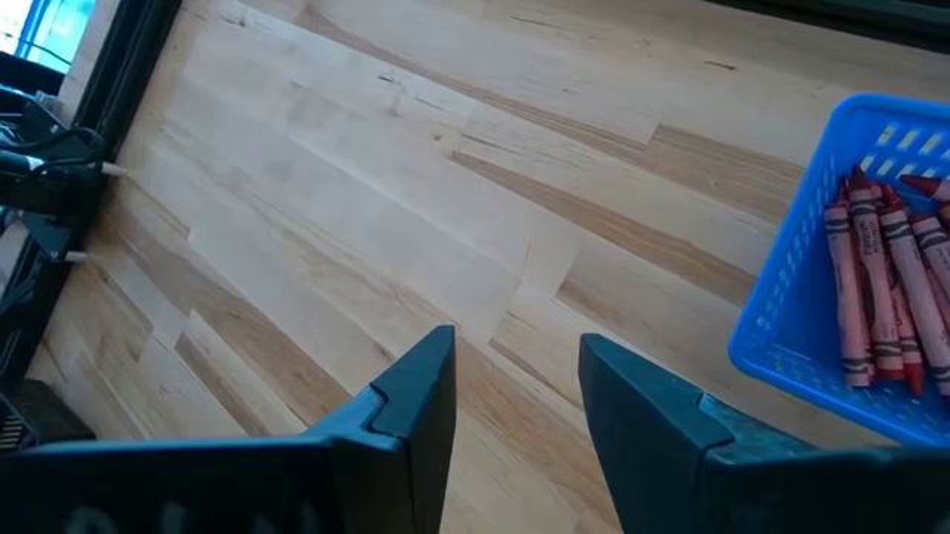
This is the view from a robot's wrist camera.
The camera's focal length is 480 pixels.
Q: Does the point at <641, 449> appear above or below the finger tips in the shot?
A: below
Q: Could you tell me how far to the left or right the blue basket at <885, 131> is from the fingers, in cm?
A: right by 14.5 cm
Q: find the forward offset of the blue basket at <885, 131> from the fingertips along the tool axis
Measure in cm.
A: 9.7 cm
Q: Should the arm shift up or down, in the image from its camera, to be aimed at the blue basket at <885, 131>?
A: up
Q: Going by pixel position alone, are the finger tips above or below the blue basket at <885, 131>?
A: below
